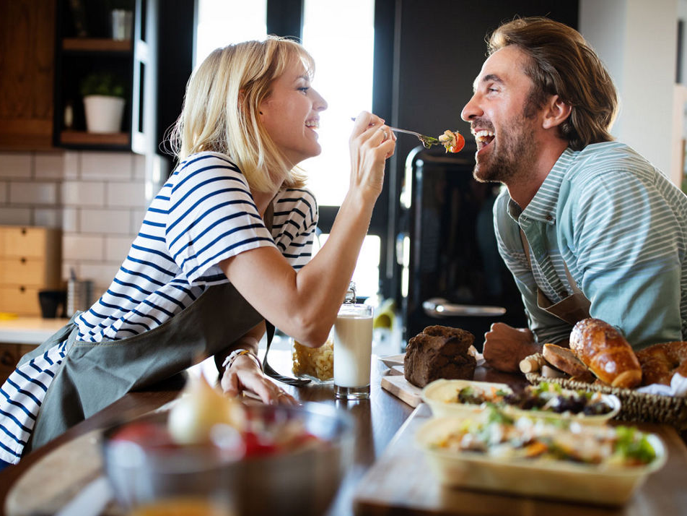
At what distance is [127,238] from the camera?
10.1 feet

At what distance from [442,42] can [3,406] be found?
2.53 meters

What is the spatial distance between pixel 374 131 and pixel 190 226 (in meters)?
0.41

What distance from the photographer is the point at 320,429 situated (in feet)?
2.14

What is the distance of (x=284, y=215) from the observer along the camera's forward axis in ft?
5.33

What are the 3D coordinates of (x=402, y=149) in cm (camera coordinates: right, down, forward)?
(28, -52, 331)

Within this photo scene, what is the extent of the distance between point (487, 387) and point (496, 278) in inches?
67.3

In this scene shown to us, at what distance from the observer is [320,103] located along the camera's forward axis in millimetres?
1612

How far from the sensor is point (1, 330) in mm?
2631

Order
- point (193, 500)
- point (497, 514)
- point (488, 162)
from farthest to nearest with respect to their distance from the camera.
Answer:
point (488, 162) > point (497, 514) > point (193, 500)

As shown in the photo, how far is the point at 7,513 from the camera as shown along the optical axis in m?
0.67

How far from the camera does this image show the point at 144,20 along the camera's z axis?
3004 mm

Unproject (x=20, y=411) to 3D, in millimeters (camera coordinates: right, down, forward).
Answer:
(-635, 302, 1357)

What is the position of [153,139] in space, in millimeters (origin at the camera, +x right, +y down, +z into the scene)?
(-891, -553, 3245)

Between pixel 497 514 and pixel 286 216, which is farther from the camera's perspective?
pixel 286 216

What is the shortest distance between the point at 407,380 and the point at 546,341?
565 mm

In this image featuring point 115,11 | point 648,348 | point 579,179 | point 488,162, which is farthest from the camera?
point 115,11

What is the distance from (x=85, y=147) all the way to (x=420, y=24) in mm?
1603

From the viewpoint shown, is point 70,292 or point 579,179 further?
point 70,292

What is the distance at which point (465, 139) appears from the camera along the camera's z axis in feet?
9.41

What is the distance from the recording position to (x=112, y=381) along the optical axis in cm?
129

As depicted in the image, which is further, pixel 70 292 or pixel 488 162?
pixel 70 292

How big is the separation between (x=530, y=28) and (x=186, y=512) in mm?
1673
